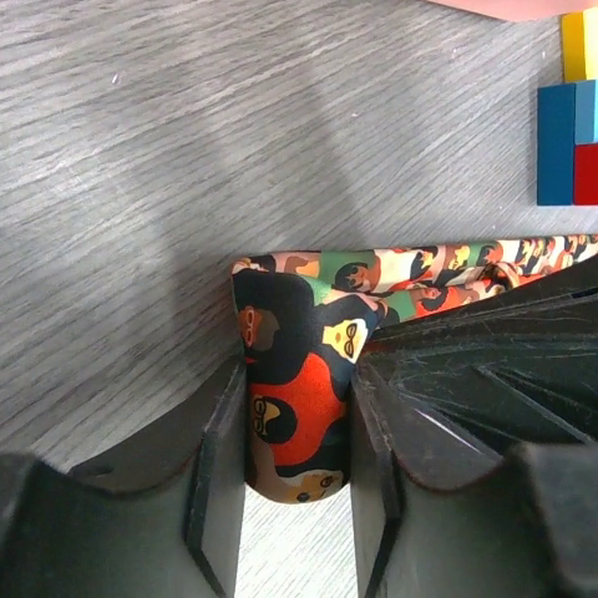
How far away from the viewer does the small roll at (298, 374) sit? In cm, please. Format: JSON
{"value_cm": 12.0}
